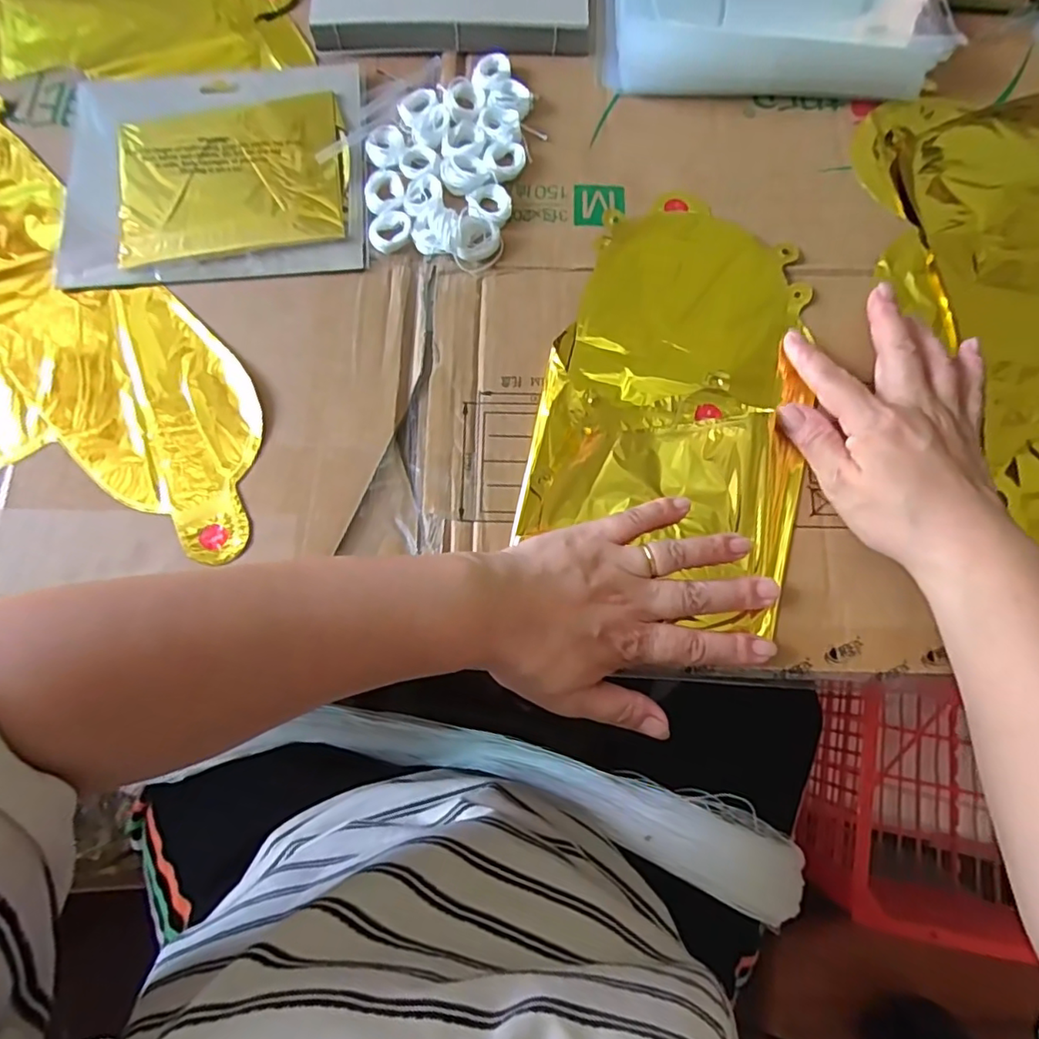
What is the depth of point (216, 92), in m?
0.388
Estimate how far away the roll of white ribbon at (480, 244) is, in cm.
36.6
